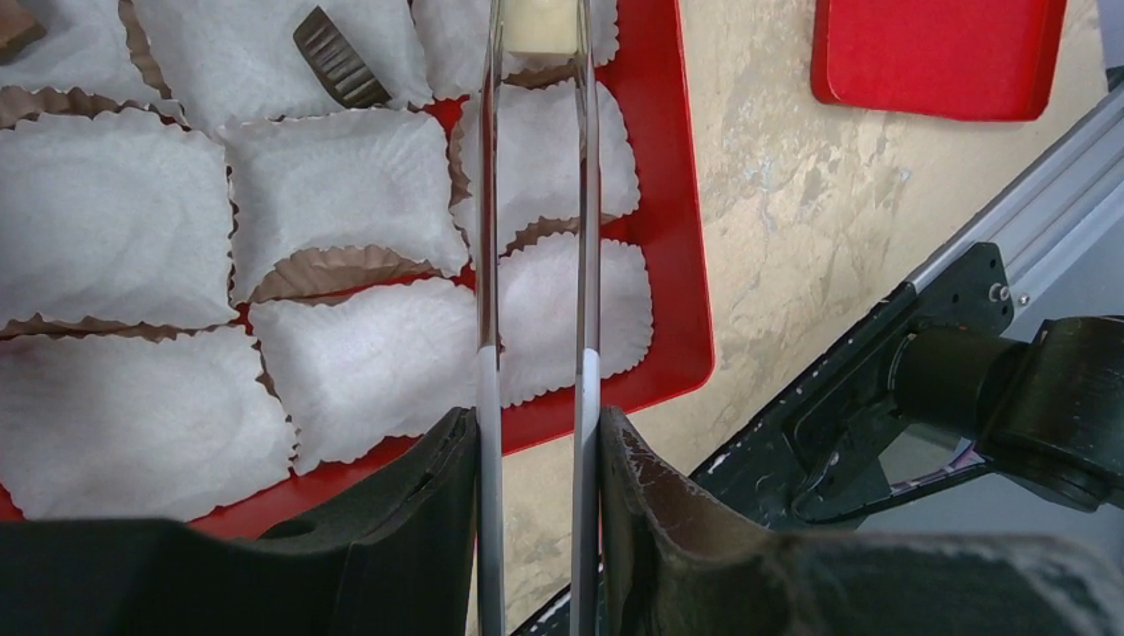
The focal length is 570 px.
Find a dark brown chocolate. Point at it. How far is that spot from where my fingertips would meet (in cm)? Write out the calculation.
Where the fingertips would meet: at (540, 420), depth ≈ 14.8 cm
Dark brown chocolate: at (341, 69), depth ≈ 19.5 cm
Ahead = object depth - fingertip depth = 19.5 - 14.8 = 4.7 cm
Right of the fingertips ≈ -7.1 cm
Down from the fingertips ≈ -11.2 cm
Straight-line distance = √(ahead² + right² + down²) = √(4.7² + (-7.1)² + (-11.2)²) = 14.1 cm
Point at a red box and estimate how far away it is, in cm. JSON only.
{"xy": [642, 76], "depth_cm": 22.7}
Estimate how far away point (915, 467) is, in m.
0.40
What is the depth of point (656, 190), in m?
0.24
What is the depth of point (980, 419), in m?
0.30
